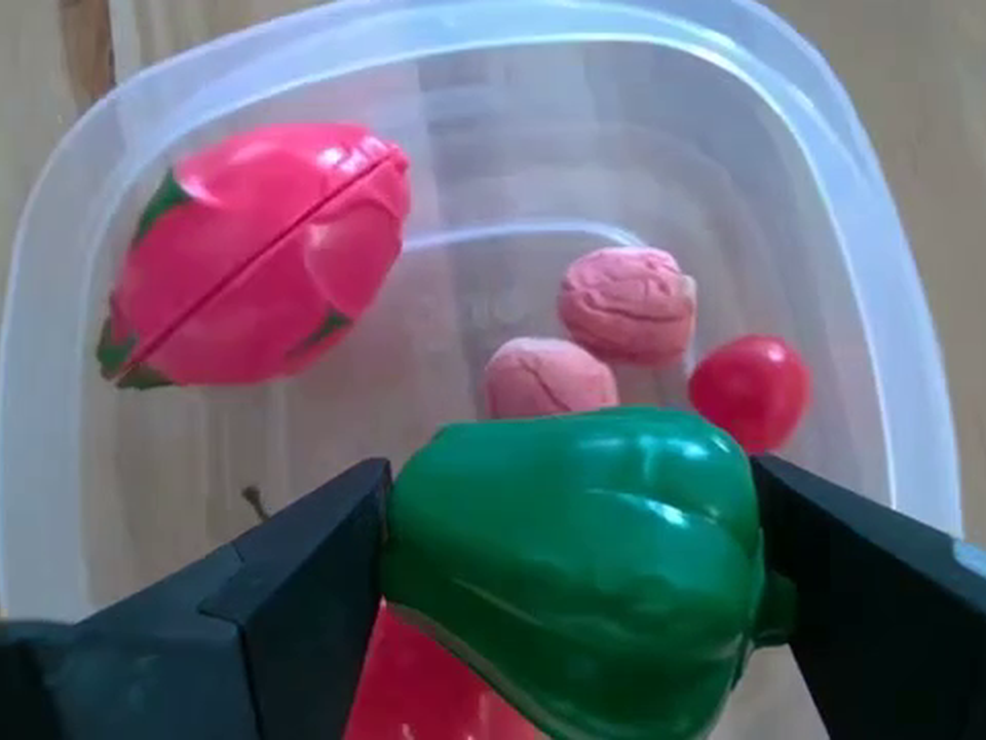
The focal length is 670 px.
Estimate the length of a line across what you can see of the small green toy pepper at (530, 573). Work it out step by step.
Real size ≈ 5.3 cm
Endpoints: (383, 573), (767, 573)
Size in pixels = 767 − 383 = 384 px
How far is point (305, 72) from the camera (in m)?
0.182
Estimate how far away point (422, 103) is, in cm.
17.8
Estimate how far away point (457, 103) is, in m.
0.177
